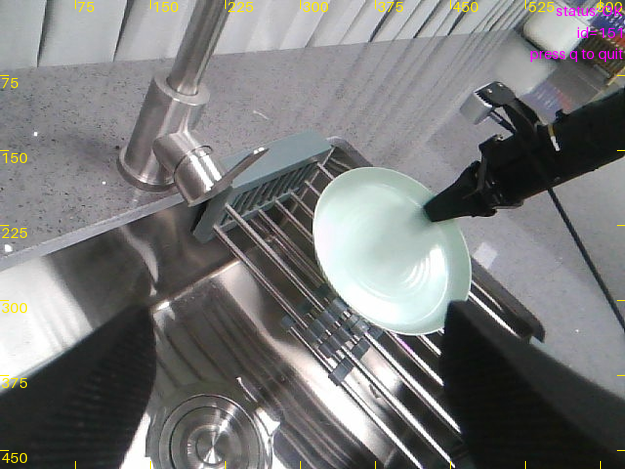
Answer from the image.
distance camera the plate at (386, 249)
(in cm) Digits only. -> 48.7
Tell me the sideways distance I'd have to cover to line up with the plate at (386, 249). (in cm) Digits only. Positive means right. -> 9.1
